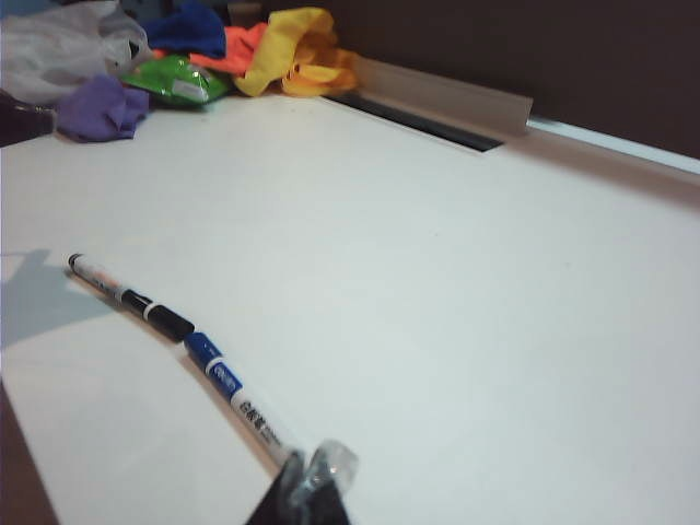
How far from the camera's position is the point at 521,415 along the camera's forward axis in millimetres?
294

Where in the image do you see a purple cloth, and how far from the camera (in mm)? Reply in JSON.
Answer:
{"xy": [100, 108], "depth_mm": 684}

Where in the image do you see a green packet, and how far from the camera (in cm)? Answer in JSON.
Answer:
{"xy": [175, 79], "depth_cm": 78.6}

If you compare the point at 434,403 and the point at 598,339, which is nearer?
the point at 434,403

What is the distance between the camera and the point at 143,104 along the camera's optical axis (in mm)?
755

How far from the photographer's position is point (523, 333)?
0.36 meters

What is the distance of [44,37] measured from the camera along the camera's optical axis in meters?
0.69

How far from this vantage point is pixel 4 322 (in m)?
0.36

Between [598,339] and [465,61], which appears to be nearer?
[598,339]

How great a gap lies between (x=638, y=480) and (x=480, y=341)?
12.2cm

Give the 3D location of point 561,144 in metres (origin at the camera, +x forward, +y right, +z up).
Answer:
(0.685, 0.281, 0.159)

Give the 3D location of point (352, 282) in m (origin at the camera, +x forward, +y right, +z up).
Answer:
(0.405, -0.003, -0.018)

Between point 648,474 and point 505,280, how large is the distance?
0.18m

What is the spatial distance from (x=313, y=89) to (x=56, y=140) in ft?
1.34

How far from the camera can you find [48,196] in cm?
53.1

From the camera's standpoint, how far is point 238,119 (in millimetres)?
763

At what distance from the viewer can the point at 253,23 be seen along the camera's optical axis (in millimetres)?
1087

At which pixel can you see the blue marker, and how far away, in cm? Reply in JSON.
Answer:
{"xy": [236, 400], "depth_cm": 28.6}

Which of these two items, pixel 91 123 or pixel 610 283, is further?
pixel 91 123

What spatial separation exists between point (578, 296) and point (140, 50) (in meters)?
0.75
